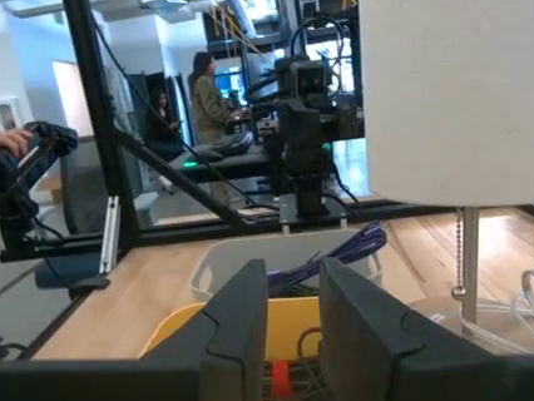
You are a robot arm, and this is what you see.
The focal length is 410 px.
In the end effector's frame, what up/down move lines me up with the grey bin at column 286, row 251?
It's 179 mm down in the gripper's frame.
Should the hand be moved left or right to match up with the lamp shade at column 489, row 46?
Pretty sure it's right.
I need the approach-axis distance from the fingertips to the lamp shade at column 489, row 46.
The lamp shade at column 489, row 46 is 156 mm ahead.
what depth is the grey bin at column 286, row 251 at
515 mm, roughly.
